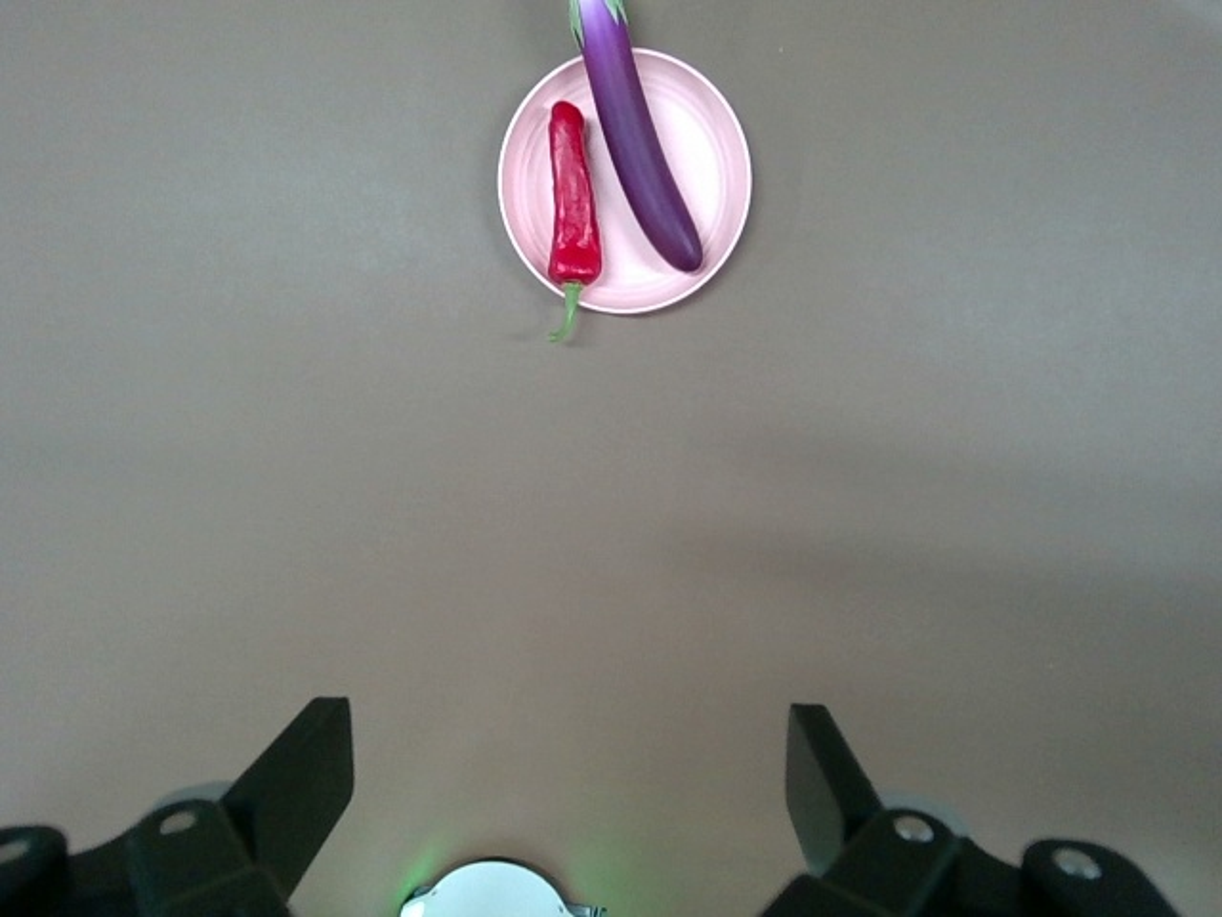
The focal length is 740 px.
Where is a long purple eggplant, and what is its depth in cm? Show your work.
Location: (673, 247)
Opposite edges: (608, 143), (653, 128)
Span in the image = √((653 − 608)² + (143 − 128)²) = 47 px
Actual span ≈ 3.5 cm
Distance from the camera = focal length × actual span ÷ span in the image = 740 × 3.5 ÷ 47 = 55.1 cm
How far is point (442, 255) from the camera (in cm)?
61.2
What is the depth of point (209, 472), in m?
0.65
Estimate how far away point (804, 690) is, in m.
0.69
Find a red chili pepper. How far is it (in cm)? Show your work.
Location: (575, 266)
Opposite edges: (574, 106), (574, 321)
Span in the image = 321 − 106 = 215 px
Actual span ≈ 16.3 cm
Distance from the camera = focal length × actual span ÷ span in the image = 740 × 16.3 ÷ 215 = 56.1 cm
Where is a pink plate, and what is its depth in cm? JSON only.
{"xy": [697, 125], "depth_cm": 57.6}
